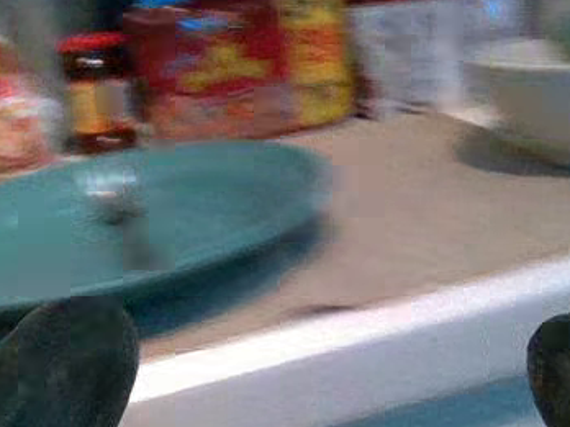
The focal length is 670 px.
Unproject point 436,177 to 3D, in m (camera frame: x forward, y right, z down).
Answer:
(0.418, 0.095, -0.022)

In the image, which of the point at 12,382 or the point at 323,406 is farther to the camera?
the point at 323,406

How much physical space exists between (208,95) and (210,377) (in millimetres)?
373

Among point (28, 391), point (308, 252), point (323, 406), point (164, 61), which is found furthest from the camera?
point (164, 61)

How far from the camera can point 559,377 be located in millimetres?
94

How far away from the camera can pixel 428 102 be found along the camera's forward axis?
1.966 feet

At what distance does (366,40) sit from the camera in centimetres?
59.0

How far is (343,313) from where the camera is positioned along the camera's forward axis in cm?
26.8

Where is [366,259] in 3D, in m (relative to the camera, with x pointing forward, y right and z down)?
(0.315, 0.038, 0.022)

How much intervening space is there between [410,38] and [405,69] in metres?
0.03

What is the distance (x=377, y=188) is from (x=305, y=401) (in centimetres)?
19.6

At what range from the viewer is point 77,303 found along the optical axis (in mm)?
92

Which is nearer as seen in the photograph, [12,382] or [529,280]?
[12,382]

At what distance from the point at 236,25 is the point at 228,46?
0.060ft

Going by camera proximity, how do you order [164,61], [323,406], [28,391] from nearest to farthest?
[28,391], [323,406], [164,61]

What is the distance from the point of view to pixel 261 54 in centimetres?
57.4

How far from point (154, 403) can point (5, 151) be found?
14.23 inches

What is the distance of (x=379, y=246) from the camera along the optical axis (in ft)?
1.07

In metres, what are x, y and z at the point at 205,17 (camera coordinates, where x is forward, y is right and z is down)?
(0.559, -0.065, -0.159)

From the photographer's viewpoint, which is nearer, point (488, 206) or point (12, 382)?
point (12, 382)

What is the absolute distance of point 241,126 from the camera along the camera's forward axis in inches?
23.03

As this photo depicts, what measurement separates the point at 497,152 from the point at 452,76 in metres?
0.17

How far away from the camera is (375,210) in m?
0.38
